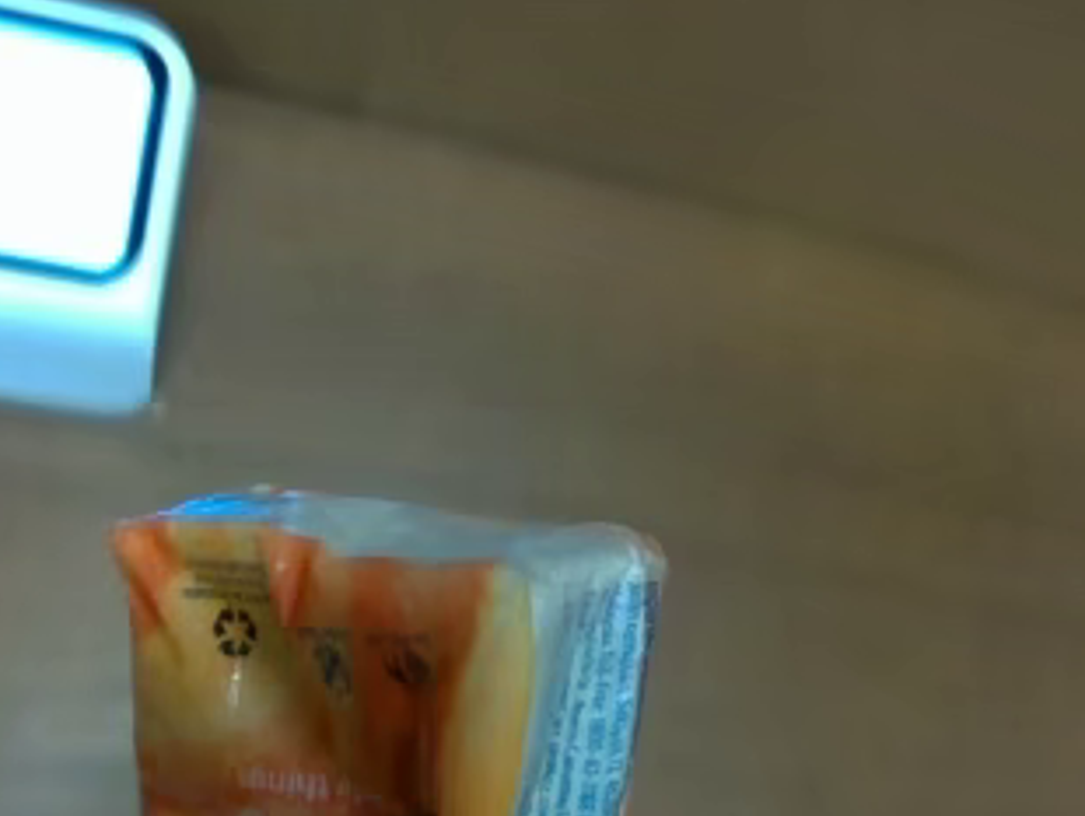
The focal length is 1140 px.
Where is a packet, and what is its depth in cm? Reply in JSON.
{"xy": [390, 646], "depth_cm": 9.0}
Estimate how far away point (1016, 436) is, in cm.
53.1
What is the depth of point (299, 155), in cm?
48.4
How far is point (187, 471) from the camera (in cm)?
42.8
